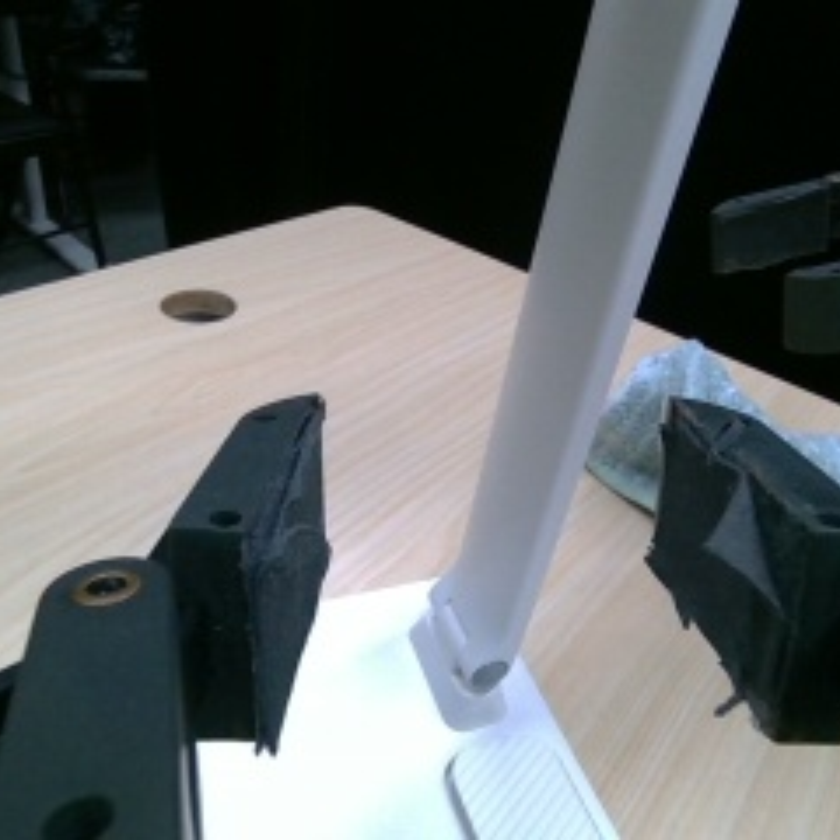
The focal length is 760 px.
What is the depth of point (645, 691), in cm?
29.9
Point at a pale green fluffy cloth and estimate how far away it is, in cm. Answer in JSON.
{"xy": [680, 372], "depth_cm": 37.5}
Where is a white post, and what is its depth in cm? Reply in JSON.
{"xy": [656, 40], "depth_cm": 15.4}
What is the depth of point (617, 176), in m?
0.169
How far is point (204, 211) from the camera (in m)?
1.560
